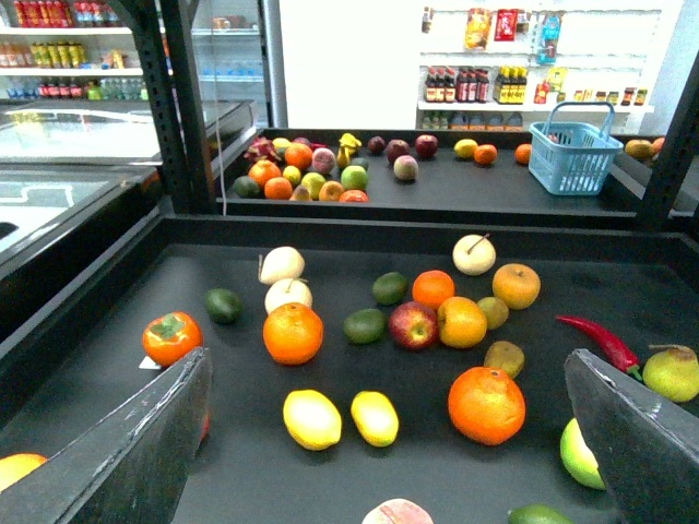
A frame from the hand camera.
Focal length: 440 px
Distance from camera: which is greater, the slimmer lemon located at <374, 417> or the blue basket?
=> It would be the blue basket.
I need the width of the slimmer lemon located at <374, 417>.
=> Maybe 0.058 m.
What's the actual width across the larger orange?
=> Around 0.100 m, I'd say.
